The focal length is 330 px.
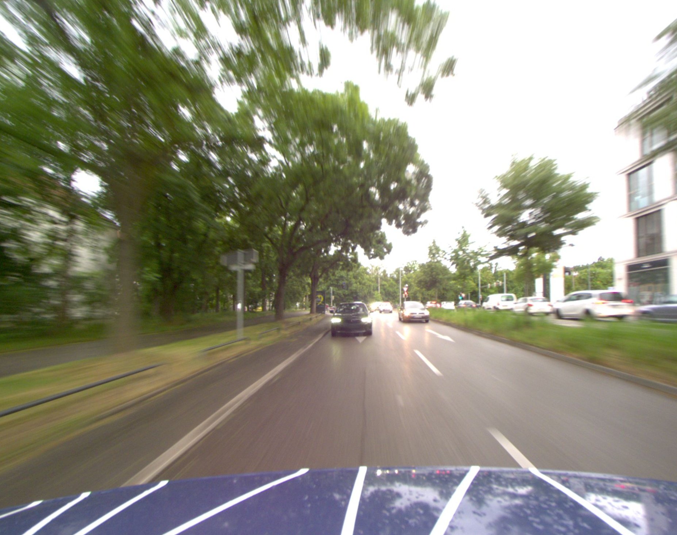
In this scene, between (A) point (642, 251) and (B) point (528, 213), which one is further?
(A) point (642, 251)

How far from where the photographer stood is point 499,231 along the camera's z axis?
44.7 ft

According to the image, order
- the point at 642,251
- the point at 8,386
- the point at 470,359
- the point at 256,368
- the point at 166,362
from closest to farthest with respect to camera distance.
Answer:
the point at 8,386, the point at 166,362, the point at 256,368, the point at 470,359, the point at 642,251

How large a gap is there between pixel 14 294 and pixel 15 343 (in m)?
1.37

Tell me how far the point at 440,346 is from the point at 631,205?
27669 mm

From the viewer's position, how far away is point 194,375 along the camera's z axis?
6605 millimetres

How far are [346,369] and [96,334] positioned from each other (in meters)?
9.86

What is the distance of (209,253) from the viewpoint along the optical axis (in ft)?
64.5

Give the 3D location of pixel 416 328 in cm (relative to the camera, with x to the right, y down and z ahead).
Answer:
(428, 330, 1738)

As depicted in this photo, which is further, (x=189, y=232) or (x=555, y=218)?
(x=189, y=232)

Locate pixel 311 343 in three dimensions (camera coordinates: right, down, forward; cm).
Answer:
(-93, 275, 1181)

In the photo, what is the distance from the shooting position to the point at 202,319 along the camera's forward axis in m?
20.2

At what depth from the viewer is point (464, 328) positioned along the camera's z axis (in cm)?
1563

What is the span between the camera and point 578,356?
731cm

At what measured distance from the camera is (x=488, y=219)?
41.0 feet

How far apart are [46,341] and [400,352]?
1087 centimetres

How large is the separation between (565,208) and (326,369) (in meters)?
9.72

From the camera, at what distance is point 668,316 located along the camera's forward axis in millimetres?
11829

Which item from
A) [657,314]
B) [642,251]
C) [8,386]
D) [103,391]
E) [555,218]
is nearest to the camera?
[103,391]

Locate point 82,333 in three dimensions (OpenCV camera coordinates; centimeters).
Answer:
(-864, 229, 1184)

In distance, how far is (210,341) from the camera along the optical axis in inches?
458

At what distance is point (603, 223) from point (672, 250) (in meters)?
17.8

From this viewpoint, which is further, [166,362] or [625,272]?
[625,272]
